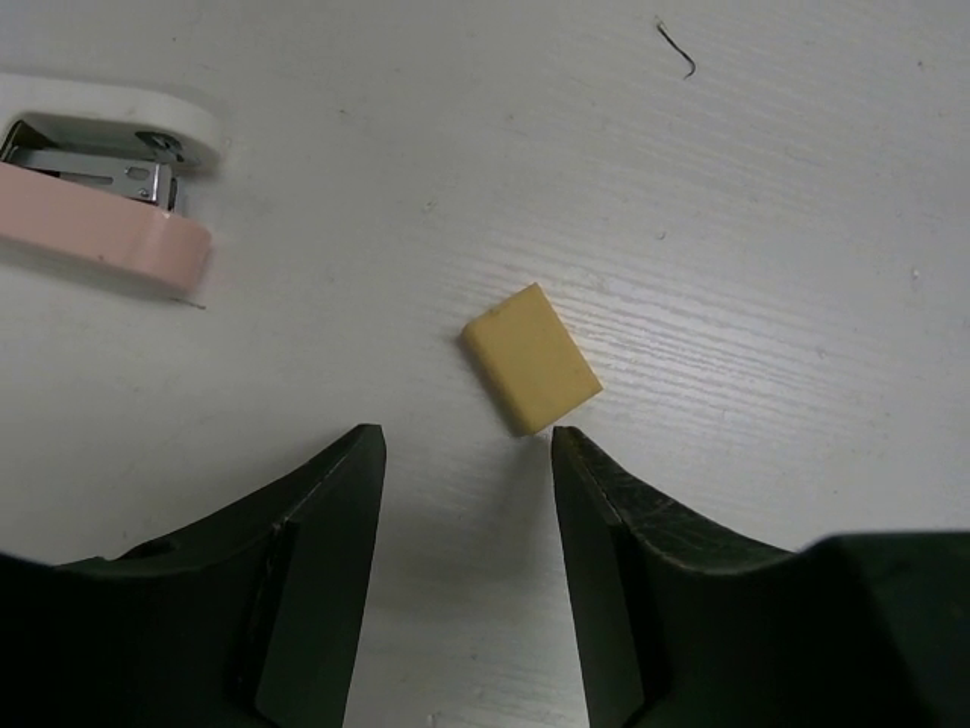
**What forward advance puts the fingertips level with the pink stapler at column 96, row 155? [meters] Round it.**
0.05

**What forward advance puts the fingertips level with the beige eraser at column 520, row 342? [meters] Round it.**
0.02

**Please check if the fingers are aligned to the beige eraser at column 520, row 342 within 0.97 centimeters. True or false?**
false

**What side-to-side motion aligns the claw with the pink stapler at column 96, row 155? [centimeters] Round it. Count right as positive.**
-9

